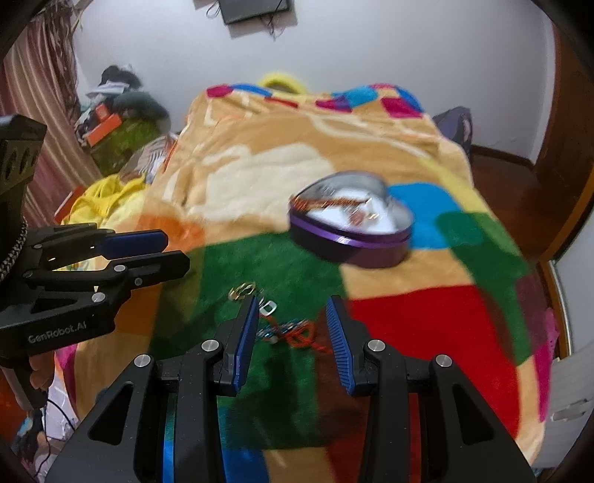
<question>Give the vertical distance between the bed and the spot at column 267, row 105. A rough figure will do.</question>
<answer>3cm</answer>
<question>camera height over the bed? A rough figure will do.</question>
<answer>14cm</answer>
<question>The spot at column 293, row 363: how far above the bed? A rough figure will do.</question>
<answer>0cm</answer>
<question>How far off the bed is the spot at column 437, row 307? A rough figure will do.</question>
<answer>0cm</answer>
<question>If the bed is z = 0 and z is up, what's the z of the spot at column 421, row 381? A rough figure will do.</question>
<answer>6cm</answer>
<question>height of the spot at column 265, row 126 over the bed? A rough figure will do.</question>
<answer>4cm</answer>
